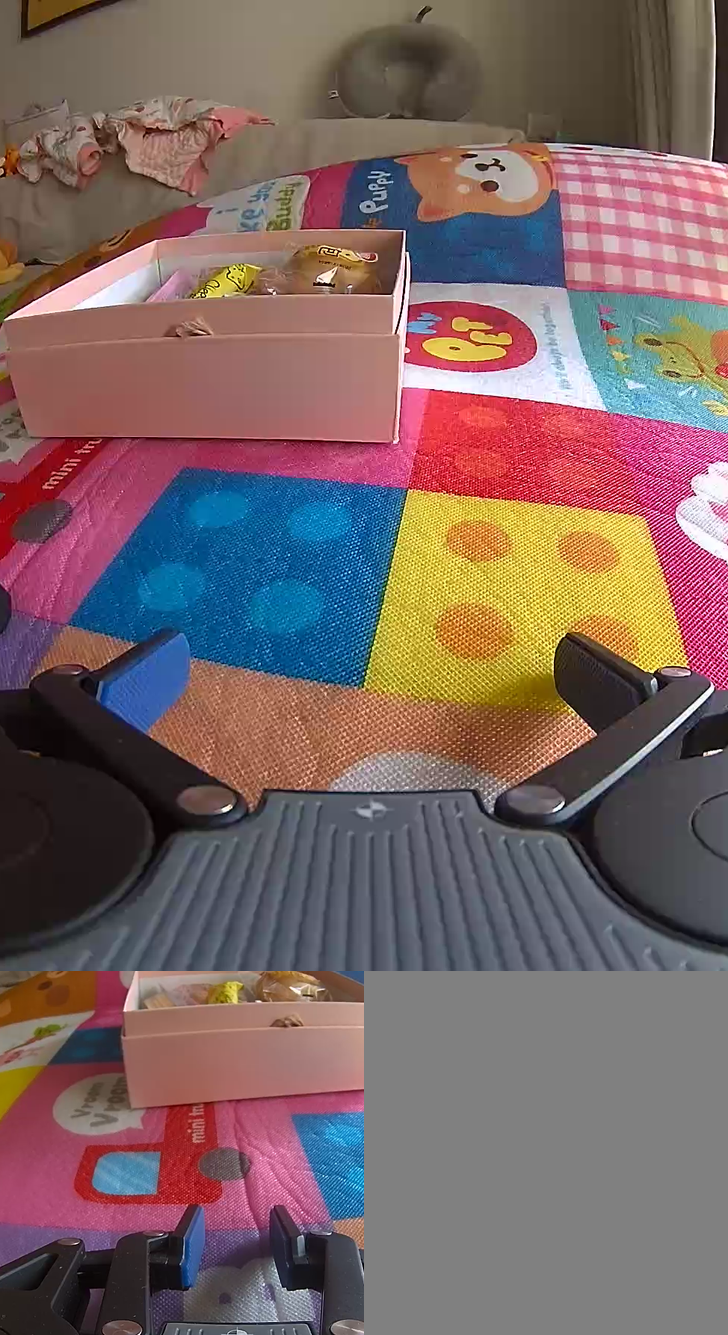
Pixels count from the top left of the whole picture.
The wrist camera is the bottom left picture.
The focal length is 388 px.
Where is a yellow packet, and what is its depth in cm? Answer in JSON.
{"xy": [225, 992], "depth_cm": 32.5}
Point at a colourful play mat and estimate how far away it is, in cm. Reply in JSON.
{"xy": [363, 1155], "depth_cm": 21.7}
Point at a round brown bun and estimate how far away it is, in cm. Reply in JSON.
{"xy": [288, 984], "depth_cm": 33.3}
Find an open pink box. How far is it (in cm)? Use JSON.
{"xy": [260, 1057], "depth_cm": 24.6}
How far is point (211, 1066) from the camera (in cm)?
24.4
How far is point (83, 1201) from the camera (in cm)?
17.8
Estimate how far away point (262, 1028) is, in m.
0.237
